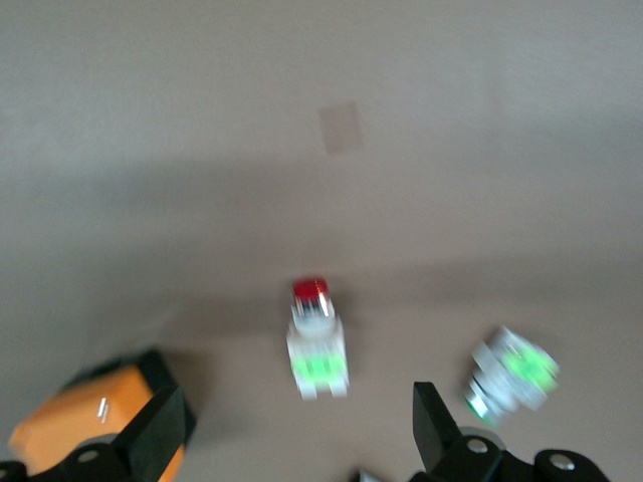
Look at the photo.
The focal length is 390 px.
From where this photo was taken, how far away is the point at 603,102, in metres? around 0.238 metres
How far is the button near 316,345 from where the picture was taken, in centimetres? around 26.0 centimetres
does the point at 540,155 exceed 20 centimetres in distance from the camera yes
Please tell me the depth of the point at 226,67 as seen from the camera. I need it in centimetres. around 23.6 centimetres
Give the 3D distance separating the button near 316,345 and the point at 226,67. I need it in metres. around 0.185 metres
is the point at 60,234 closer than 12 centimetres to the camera no
